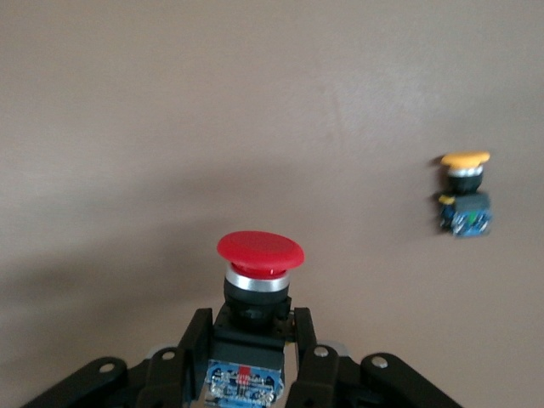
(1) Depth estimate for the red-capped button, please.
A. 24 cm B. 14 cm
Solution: B.
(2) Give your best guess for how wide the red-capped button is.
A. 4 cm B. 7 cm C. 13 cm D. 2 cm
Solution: A.
